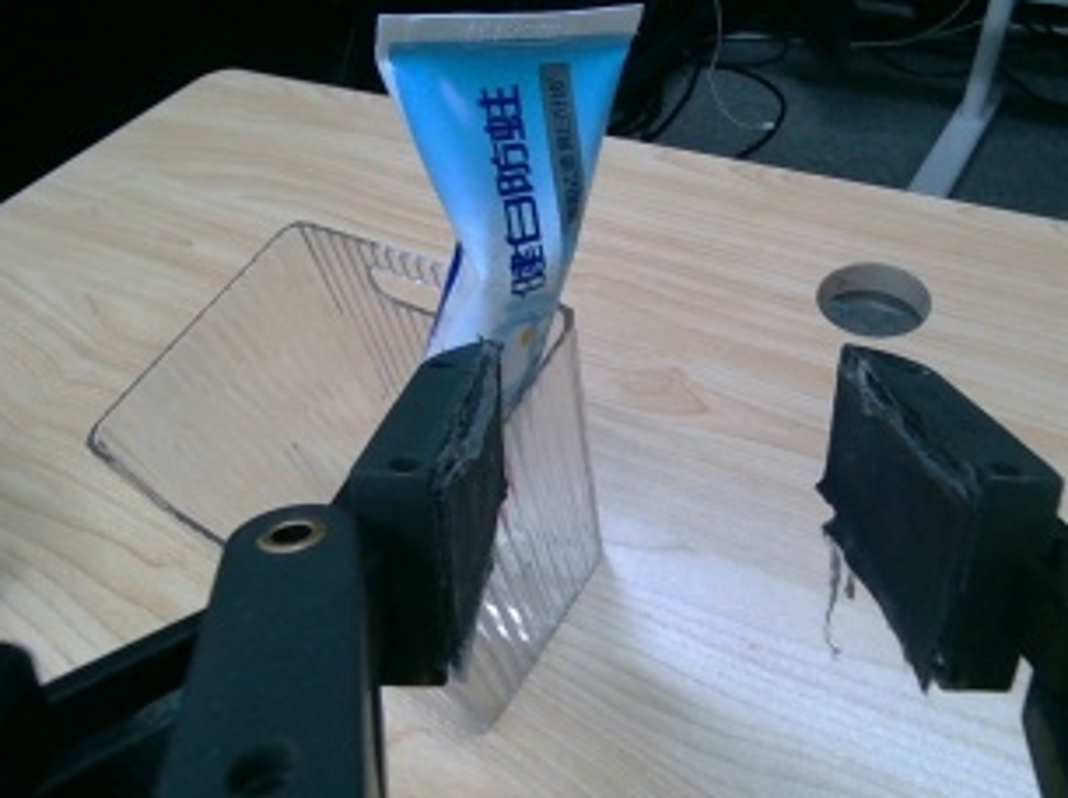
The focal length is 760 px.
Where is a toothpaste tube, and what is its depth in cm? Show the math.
Location: (498, 78)
Opposite edges: (507, 15), (519, 396)
Apparent size = sqrt((519 - 507)**2 + (396 - 15)**2) = 381 px
Physical size ~ 8.3 cm
Distance = focal length * physical size / apparent size = 760 * 8.3 / 381 = 16.6 cm
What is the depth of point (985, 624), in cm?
7.5
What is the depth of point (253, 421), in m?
0.251
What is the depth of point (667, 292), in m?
0.366
